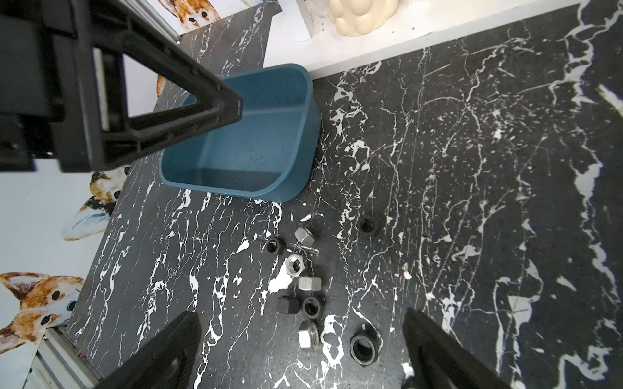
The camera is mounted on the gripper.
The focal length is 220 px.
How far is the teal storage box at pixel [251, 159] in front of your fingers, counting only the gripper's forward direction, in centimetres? For the fingertips to be even with the teal storage box at pixel [251, 159], the arm must advance 26.8 centimetres.
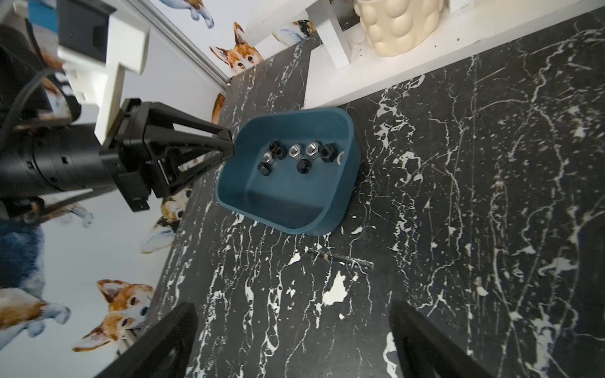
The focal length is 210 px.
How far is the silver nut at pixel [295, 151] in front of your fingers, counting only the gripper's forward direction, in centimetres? For the fingertips to be even with the silver nut at pixel [295, 151], the arm must advance 31.5 centimetres.
